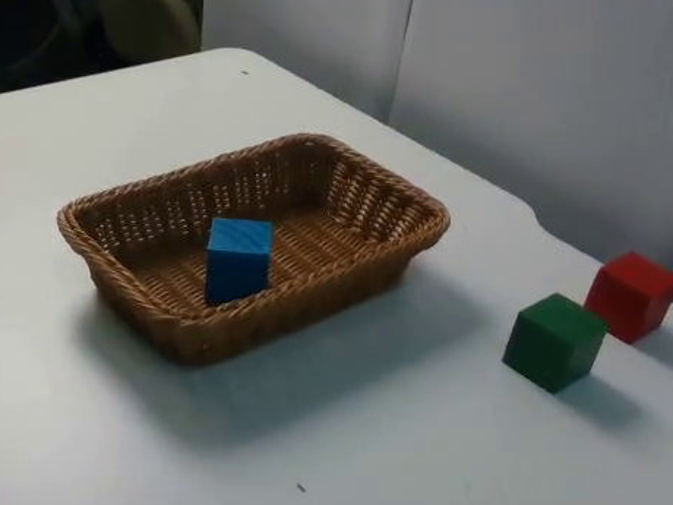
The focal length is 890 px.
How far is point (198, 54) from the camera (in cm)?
118.1
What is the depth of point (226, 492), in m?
0.591
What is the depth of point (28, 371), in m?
0.671
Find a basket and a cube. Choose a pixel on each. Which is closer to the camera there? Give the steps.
Basket: at (173, 313), depth ≈ 63.1 cm
Cube: at (240, 256), depth ≈ 70.0 cm
Depths: 63.1 < 70.0
Answer: basket
